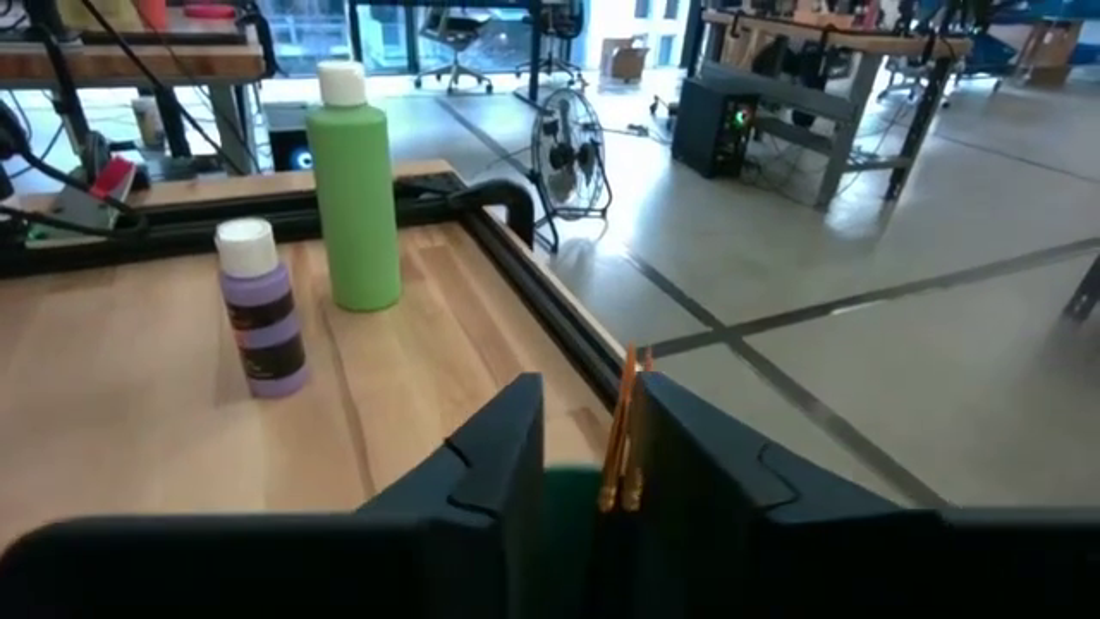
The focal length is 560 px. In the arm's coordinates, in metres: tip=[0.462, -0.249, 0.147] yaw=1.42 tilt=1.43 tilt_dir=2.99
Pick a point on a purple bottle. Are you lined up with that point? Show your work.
Purple bottle: pixel (258, 293)
Where the gripper would land if lowered straight down: (591, 491)
Error right in the picture ≈ -0.160 m
Error up in the picture ≈ 0.168 m
Picture right, in the arm's axes = (cos(yaw), sin(yaw)) = (cos(1.42), sin(1.42)) = (0.150, 0.989)
Picture up, in the arm's axes = (-sin(yaw), cos(yaw)) = (-0.989, 0.150)
Move = error right × picture right + error up × picture up = -0.160 × (0.150, 0.989) + 0.168 × (-0.989, 0.150) = (-0.190, -0.133) m
New position = tip + move = (0.462, -0.249) + (-0.190, -0.133) = (0.272, -0.382) m
Length of the move = √((-0.190)² + (-0.133)²) = 0.232 m
Lined up (within 0.02 m)? 0.232 ≥ 0.02, so no
